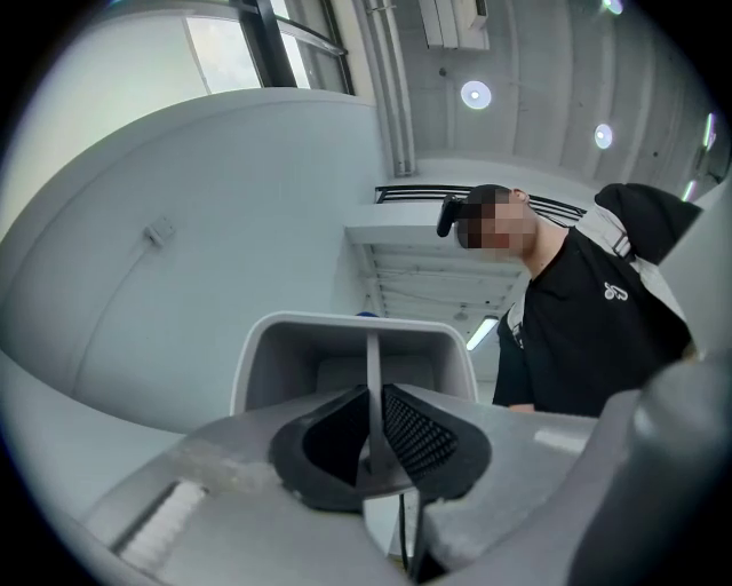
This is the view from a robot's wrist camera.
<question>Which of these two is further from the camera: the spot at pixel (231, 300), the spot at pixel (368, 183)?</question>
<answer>spot at pixel (368, 183)</answer>
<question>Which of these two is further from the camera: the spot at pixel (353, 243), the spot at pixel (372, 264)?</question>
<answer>spot at pixel (372, 264)</answer>
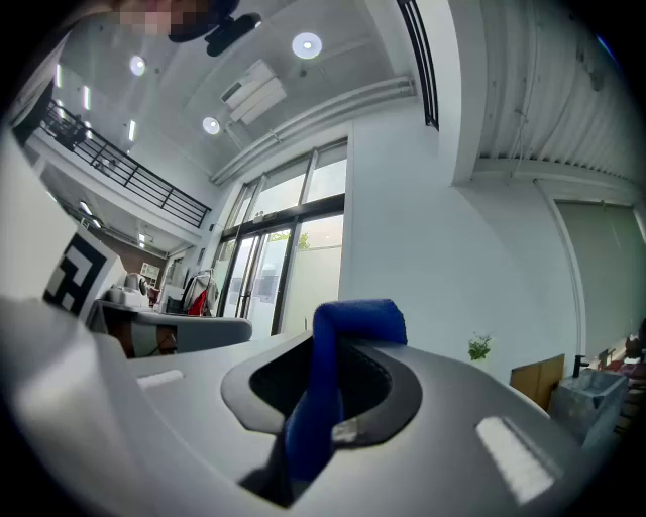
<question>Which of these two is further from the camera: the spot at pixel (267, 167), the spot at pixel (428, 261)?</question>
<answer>spot at pixel (267, 167)</answer>
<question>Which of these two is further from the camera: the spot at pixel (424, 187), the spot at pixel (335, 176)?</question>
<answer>spot at pixel (335, 176)</answer>
